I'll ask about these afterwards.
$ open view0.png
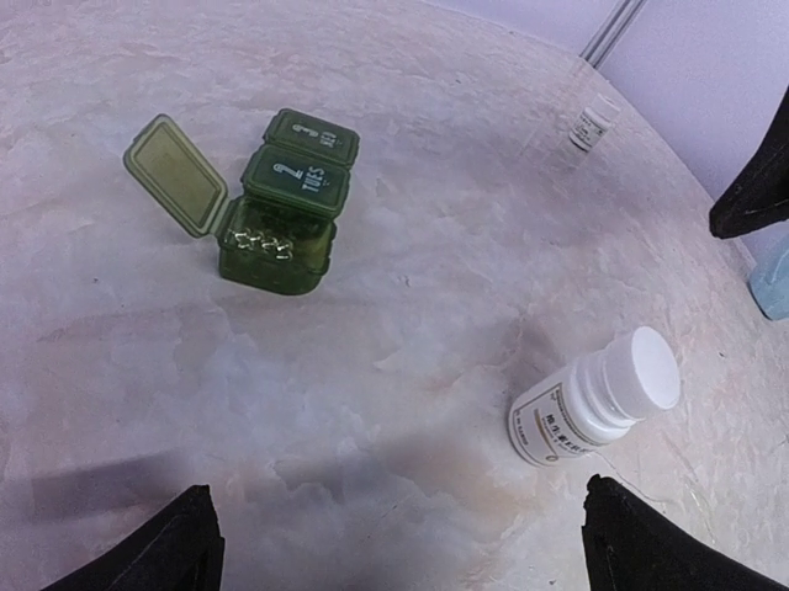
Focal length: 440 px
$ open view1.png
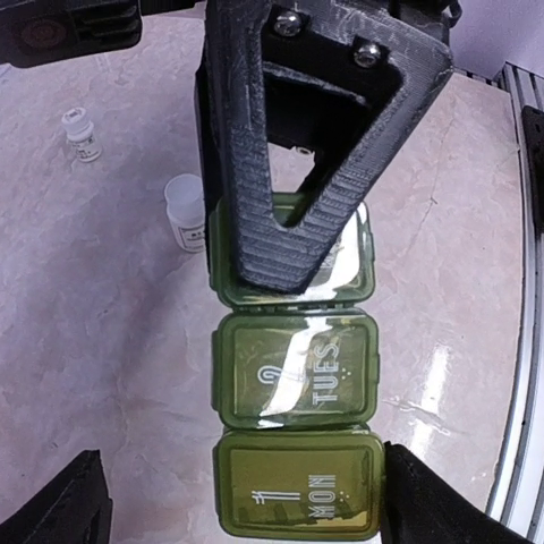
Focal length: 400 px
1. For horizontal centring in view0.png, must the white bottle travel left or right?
Left
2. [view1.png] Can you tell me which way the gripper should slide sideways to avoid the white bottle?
Right
